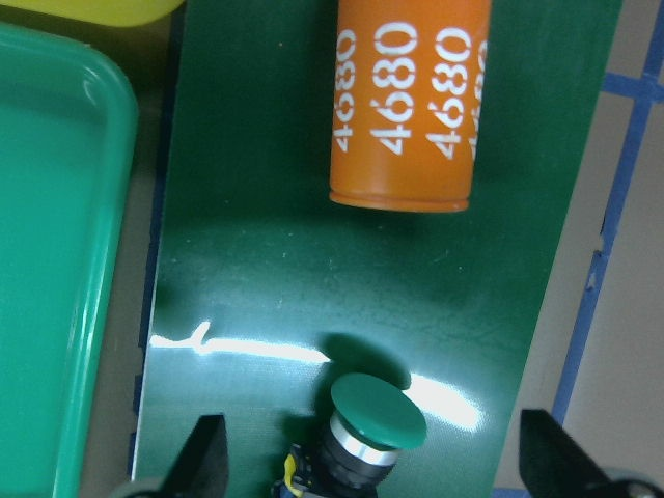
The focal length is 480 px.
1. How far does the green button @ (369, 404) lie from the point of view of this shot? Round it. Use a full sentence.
Relative to the camera, the green button @ (369, 404) sits at a depth of 7 in.
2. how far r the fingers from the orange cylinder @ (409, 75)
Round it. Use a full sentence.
The orange cylinder @ (409, 75) sits 4 in from the gripper's fingertips.
